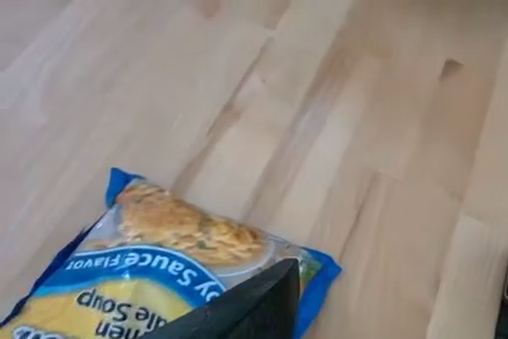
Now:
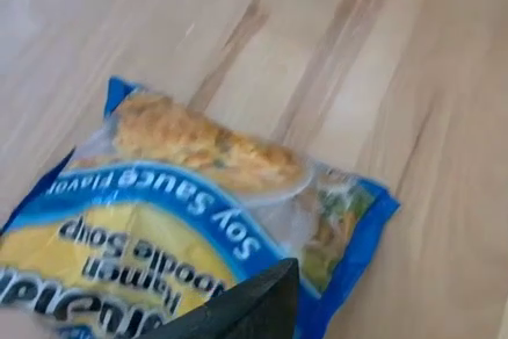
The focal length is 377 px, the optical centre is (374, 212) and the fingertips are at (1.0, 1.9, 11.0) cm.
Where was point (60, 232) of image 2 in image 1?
[77, 301]
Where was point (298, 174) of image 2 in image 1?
[261, 251]
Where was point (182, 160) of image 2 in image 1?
[173, 243]
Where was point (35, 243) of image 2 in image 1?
[56, 308]
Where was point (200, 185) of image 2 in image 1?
[186, 263]
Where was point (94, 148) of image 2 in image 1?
[103, 232]
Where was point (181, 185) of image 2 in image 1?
[172, 263]
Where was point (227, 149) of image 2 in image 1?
[208, 232]
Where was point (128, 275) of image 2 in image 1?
[130, 334]
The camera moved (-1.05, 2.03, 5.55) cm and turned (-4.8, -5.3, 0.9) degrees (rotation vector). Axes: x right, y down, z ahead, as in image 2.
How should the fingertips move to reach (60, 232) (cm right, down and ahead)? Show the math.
Same point in image 1: (77, 301)
Lens distortion: small
Corrected for the turn = (77, 301) rotated by (4.8, 5.3, -0.9) degrees = (135, 268)
Parallax in x = 135 - 60 = 75 px
Pixels from centre = 135 - 374 = -239 px
Depth = (focal length * move right - pixels from centre * move ahead) / parallax = (377 * (-1.05) - (-239) * 5.55) / 75 = (-395.85 - (-1326.45)) / 75 = 930.6 / 75 = 12.4 cm
Right of the camera = (x - centre x) * depth / focal length = (60 - 374) * 12.4 / 377 = -10.3 cm
Down from the camera = (y - centre y) * depth / focal length = (232 - 212) * 12.4 / 377 = 0.7 cm
Offset = (right, down, depth) - fingertips = (-10.3, 0.7, 12.4) - (1.0, 1.9, 11.0) = (-11.3, -1.2, 1.4) cm
If I closed now, would that point be between the fingertips? no
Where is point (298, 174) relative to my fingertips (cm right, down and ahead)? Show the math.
Same point in image 1: (261, 251)
Lens distortion: small
Corrected for the turn = (261, 251) rotated by (4.8, 5.3, -0.9) degrees = (299, 220)
Parallax in y = 220 - 174 = 46 px
Pixels from centre = 220 - 212 = 8 px
Depth = (focal length * move down - pixels from centre * move ahead) / parallax = (377 * 2.03 - 8 * 5.55) / 46 = (765.31 - 44.4) / 46 = 720.91 / 46 = 15.7 cm
Right of the camera = (x - centre x) * depth / focal length = (298 - 374) * 15.7 / 377 = -3.2 cm
Down from the camera = (y - centre y) * depth / focal length = (174 - 212) * 15.7 / 377 = -1.6 cm
Offset = (right, down, depth) - fingertips = (-3.2, -1.6, 15.7) - (1.0, 1.9, 11.0) = (-4.2, -3.5, 4.7) cm
If I closed now, would that point be between the fingertips? no
